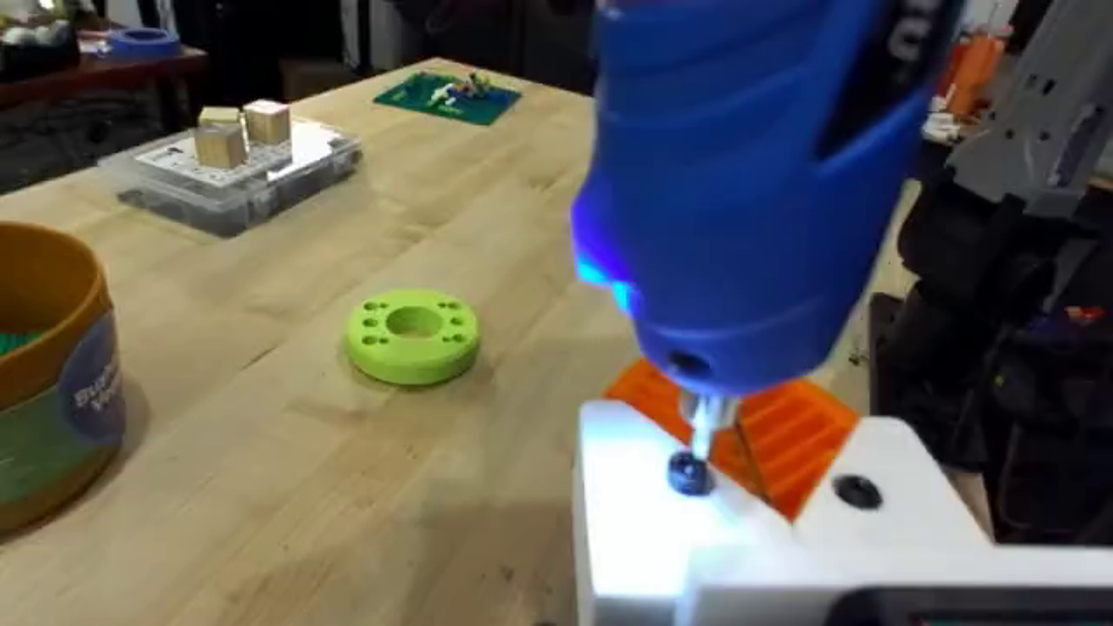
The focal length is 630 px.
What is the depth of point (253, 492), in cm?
32.2
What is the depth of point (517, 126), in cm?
83.3
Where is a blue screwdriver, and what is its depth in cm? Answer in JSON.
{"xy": [748, 174], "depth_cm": 9.3}
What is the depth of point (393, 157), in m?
0.69
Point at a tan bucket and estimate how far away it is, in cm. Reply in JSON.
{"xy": [44, 372], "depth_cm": 25.8}
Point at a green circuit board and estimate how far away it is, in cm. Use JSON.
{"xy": [449, 94], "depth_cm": 88.2}
